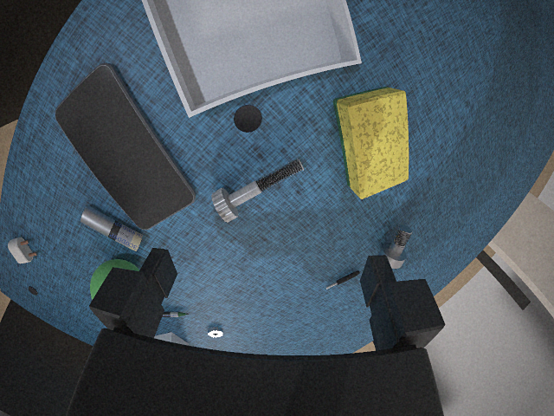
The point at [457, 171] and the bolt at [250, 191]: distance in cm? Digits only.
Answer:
29.4
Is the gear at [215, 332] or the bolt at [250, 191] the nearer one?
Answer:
bolt
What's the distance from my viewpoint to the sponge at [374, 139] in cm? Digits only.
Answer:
18.1
